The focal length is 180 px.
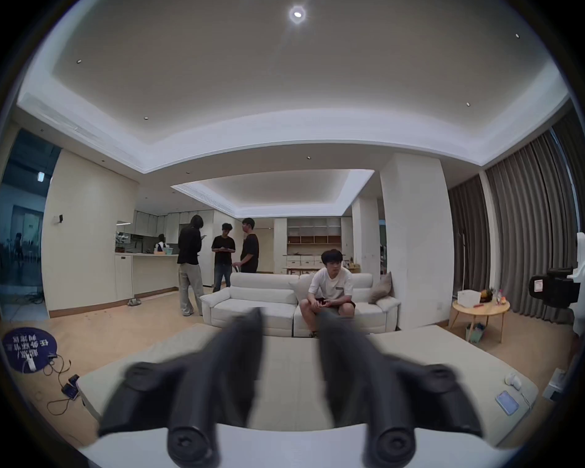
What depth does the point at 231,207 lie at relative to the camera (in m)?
5.863

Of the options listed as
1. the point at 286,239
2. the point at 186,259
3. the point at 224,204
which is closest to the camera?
the point at 186,259

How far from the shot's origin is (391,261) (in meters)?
2.189

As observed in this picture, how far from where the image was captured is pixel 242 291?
2685 millimetres

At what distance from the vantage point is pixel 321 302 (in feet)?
5.524

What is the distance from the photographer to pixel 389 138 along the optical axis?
1.854m

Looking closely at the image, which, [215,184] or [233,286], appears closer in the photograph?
[233,286]

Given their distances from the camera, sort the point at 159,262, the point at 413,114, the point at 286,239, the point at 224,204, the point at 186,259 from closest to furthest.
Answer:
the point at 413,114 → the point at 186,259 → the point at 159,262 → the point at 224,204 → the point at 286,239

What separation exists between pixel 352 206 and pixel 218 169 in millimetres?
3629

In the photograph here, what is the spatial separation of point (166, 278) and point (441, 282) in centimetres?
544.8

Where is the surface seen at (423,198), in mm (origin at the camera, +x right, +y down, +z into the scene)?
(1661, -453, 1805)

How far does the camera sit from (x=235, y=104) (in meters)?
1.602

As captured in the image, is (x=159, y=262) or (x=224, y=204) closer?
(x=159, y=262)

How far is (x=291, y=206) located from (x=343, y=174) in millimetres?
2816

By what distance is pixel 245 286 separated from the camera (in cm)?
273.4

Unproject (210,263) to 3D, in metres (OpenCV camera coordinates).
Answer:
(-2.438, 0.894, 4.846)

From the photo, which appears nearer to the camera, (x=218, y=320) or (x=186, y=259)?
(x=218, y=320)

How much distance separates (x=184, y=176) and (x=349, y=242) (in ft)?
17.386

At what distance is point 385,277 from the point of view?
2200 millimetres

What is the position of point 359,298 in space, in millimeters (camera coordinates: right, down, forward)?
(987, 953, 2355)

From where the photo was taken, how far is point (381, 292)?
2023 mm

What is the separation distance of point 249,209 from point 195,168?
155.39 inches

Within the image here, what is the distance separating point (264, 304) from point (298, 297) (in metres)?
0.519
